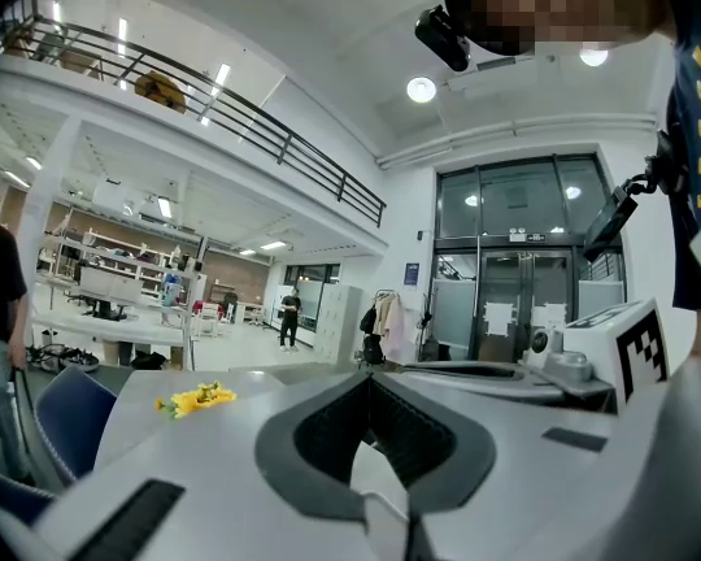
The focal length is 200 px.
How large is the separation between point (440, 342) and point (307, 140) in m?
4.554

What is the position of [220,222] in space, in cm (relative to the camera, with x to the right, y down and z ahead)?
(-327.0, -142.4, 437.6)

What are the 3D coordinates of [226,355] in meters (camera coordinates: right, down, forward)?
(-2.468, 1.466, 3.457)

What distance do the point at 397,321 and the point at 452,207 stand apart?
2781 mm

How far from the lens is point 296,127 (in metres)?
2.994

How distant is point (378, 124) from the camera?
3864 mm

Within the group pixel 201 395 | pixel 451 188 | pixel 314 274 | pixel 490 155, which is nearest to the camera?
pixel 201 395

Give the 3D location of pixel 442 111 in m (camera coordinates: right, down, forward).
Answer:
(1.776, -3.452, 2.961)

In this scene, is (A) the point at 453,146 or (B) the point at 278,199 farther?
(A) the point at 453,146

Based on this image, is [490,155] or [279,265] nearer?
[490,155]

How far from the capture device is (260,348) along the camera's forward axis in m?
4.378

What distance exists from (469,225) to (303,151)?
344.6 centimetres

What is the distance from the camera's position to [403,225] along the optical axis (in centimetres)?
423.2

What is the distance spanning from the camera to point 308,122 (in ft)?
10.270

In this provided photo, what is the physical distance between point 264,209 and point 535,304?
4.985 meters

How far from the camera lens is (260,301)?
768.8cm

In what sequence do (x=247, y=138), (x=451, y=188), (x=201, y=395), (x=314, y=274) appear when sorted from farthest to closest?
(x=314, y=274) → (x=451, y=188) → (x=247, y=138) → (x=201, y=395)

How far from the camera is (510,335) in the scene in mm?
2613

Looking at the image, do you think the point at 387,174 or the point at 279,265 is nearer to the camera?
the point at 387,174

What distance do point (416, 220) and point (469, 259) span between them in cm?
141.6

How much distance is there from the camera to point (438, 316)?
356.6 cm

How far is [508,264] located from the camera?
284.7 centimetres

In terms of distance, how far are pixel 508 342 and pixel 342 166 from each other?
4.563 metres
